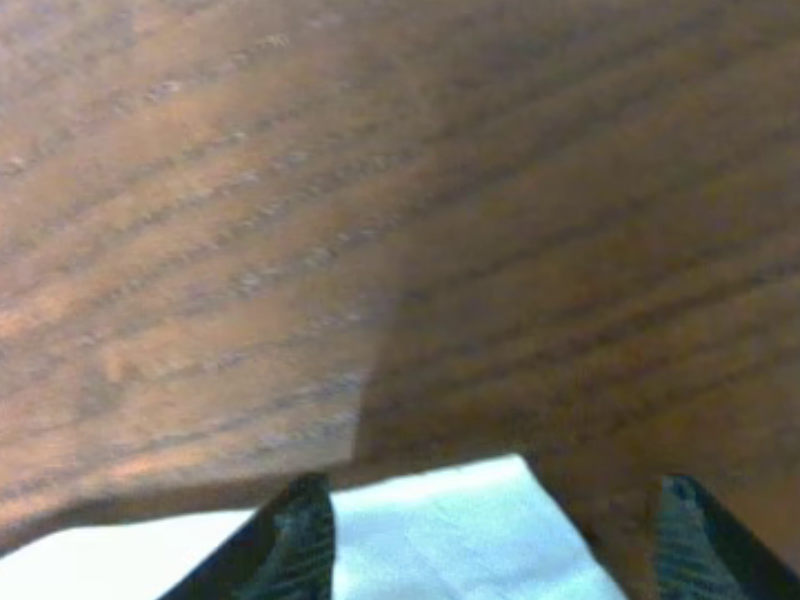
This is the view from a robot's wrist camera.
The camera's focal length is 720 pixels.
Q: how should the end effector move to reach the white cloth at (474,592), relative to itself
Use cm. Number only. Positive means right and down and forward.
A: -0.3, 1.4, 0.3
